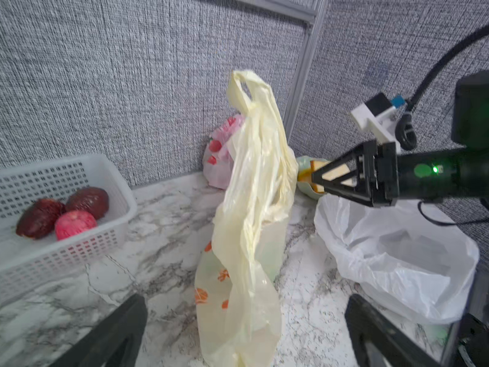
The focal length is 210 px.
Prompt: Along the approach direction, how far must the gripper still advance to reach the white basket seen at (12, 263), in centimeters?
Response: 15 cm or so.

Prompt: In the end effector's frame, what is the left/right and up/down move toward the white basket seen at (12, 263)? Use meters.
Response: To line the gripper up with the white basket seen at (12, 263) in its own frame, it should move 0.32 m left and 0.13 m down.

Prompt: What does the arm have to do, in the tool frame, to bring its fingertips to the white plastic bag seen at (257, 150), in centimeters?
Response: The gripper should go 1 cm right, 3 cm up and 12 cm forward.

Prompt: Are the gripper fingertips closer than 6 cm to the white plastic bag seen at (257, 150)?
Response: no

